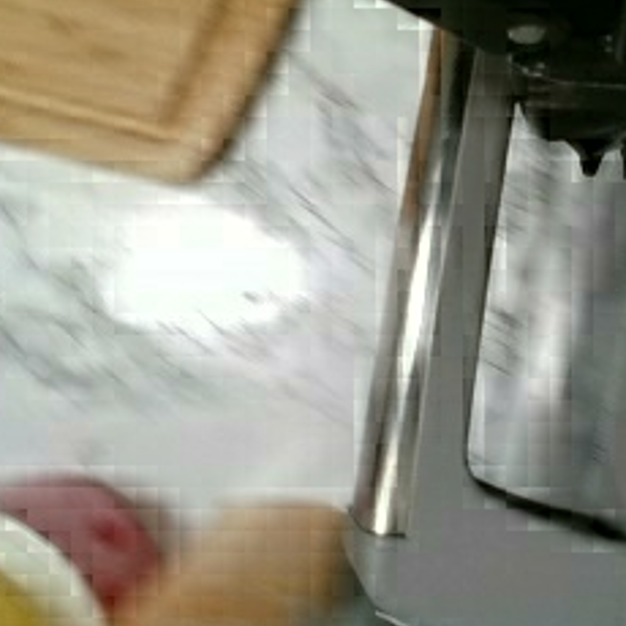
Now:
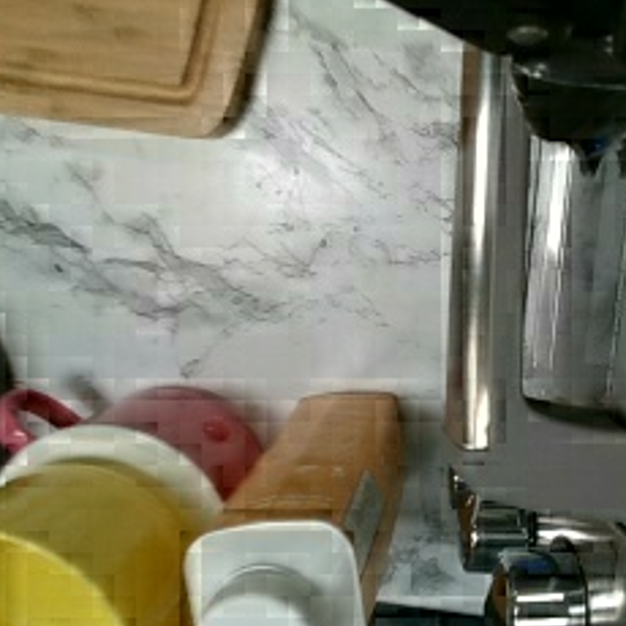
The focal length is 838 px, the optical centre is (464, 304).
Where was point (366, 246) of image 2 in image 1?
[341, 330]
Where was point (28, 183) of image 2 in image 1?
out of view
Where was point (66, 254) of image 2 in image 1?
out of view
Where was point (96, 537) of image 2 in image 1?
out of view
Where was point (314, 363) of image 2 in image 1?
[255, 466]
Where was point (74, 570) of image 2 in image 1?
out of view
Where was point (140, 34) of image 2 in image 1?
[118, 54]
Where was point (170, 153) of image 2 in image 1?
[123, 197]
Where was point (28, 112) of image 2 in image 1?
out of view
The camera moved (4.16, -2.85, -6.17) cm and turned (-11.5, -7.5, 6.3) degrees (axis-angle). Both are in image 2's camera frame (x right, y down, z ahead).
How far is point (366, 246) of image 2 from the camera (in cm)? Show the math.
Same point in image 1: (341, 330)
Lens distortion: small
With the camera's turn undone = (341, 330) rotated by (11.5, 7.5, -6.3) degrees = (445, 169)
Disparity in x = 445 - 366 = 79 px
Pixels from centre = 445 - 464 = -19 px
Depth = (focal length · move right - pixels from centre · move ahead) / disparity = (838 · 4.16 - (-19) · (-6.17)) / 79 = (3486.08 - 117.23) / 79 = 3368.85 / 79 = 42.6 cm
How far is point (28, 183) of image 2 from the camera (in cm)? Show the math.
Same point in image 1: out of view, so can't triangulate
Depth by eye ≈ 42.7 cm
